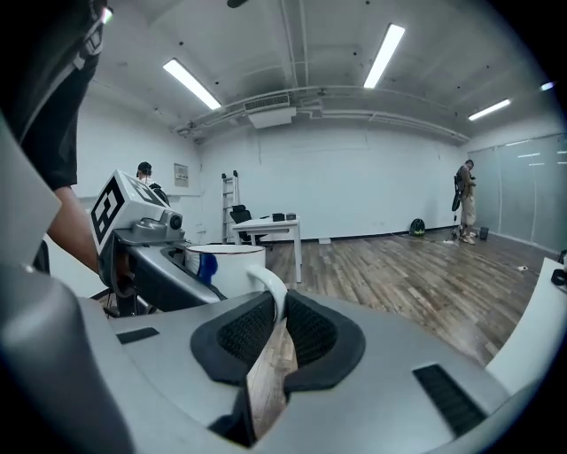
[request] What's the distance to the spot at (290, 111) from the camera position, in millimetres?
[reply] 2212 millimetres.
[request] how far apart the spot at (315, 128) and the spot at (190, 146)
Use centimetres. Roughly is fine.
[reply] 331 centimetres.
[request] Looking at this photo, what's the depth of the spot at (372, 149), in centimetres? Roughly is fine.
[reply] 259 centimetres.
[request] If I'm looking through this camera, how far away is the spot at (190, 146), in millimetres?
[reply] 2953 millimetres.
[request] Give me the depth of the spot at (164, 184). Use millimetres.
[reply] 2342 millimetres.
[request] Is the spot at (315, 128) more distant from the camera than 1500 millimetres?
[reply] Yes.
